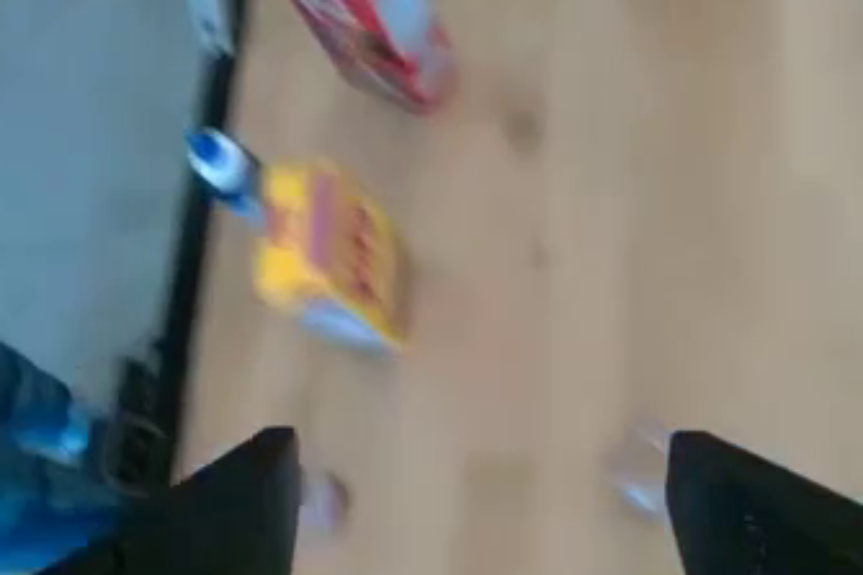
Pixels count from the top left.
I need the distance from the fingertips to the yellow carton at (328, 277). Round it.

roughly 32 cm

